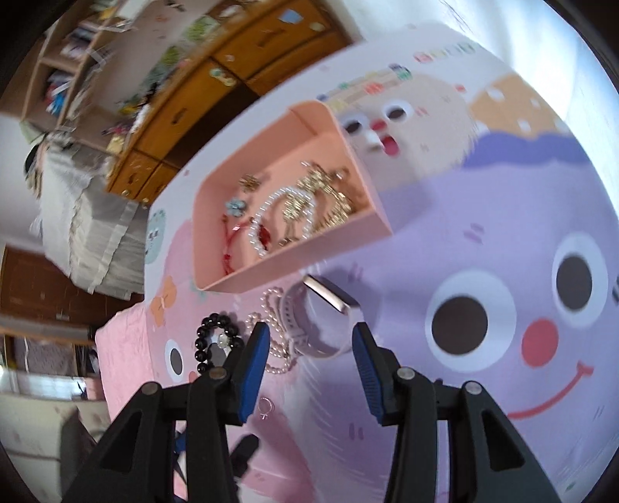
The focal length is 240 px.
camera-to-pixel (x=474, y=147) distance (m) = 0.136
range to pixel (x=189, y=156) (m) = 0.889
dist pixel (x=474, y=147) to pixel (x=248, y=331) (m) = 0.262
pixel (x=219, y=143) distance from pixel (x=189, y=156) (m) = 0.759
depth to pixel (x=248, y=331) (m) = 0.222
pixel (x=253, y=438)–pixel (x=389, y=397) distance (m) = 0.126
camera depth of pixel (x=253, y=438) (m) = 0.137
pixel (x=219, y=143) depth from viewpoint (m) = 0.323
